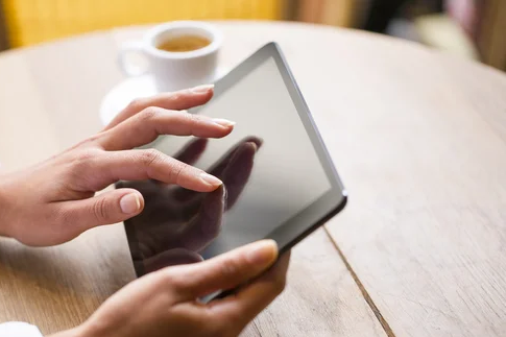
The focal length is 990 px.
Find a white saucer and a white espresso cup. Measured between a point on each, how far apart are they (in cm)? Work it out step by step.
White saucer: pixel (131, 94), depth ≈ 86.0 cm
White espresso cup: pixel (174, 62), depth ≈ 81.2 cm
Difference in the image plane ≈ 4.3 cm
Depth difference = 86.0 − 81.2 = 4.8 cm
Distance = √(difference in the image plane² + depth difference²) = √(4.3² + 4.8²) = 6.4 cm
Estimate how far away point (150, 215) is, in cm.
69.3
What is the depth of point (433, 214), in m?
0.737
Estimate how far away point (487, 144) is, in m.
0.803
